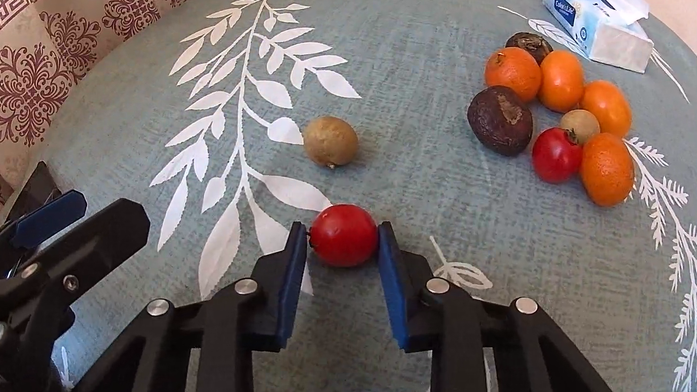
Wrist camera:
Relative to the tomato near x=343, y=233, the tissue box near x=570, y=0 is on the right in the image.
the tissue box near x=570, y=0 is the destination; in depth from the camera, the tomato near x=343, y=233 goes farther
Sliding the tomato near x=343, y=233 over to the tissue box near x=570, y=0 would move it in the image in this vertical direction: up.
